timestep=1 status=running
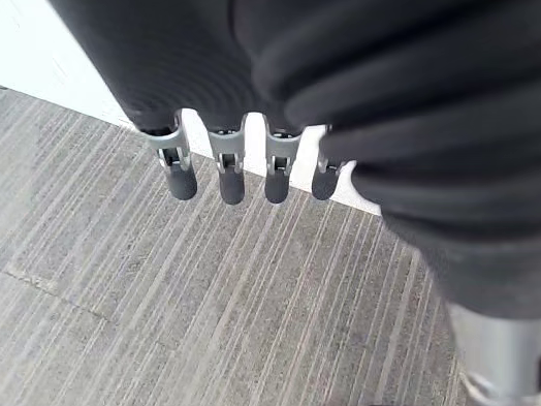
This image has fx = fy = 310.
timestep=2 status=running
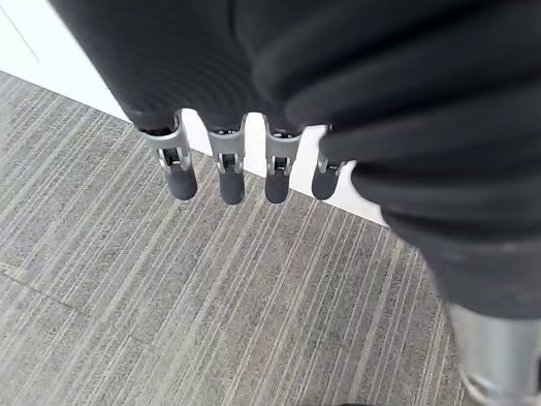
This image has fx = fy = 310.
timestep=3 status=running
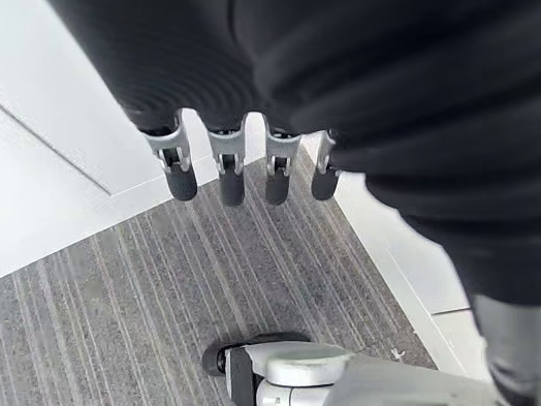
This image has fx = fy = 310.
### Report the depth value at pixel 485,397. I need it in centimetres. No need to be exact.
16

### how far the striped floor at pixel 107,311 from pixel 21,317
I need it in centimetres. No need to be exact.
16

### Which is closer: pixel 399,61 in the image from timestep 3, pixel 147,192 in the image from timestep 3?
pixel 399,61 in the image from timestep 3

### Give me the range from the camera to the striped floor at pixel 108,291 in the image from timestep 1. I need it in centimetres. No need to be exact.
62

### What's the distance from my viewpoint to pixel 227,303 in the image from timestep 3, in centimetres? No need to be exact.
56

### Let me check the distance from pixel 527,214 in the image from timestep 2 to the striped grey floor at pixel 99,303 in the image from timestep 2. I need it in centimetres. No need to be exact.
66

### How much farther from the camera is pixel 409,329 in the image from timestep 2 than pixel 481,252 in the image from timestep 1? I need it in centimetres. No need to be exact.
46

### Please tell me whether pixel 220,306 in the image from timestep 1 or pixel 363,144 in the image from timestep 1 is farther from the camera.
pixel 220,306 in the image from timestep 1

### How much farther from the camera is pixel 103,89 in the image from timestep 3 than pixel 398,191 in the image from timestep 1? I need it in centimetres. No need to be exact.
34

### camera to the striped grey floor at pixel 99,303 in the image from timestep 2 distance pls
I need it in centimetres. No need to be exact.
59

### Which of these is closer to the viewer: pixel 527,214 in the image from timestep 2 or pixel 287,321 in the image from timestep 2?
pixel 527,214 in the image from timestep 2

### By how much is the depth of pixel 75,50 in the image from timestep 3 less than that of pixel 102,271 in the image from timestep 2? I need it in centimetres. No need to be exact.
24

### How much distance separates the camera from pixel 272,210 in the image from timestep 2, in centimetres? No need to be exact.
64

